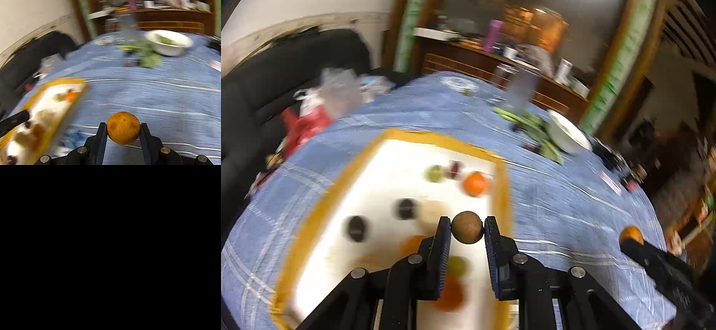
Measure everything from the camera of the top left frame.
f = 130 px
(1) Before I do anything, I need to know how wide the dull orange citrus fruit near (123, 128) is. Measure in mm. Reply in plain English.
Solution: Close to 30 millimeters.
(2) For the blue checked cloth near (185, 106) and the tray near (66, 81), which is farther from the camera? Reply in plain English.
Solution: The tray.
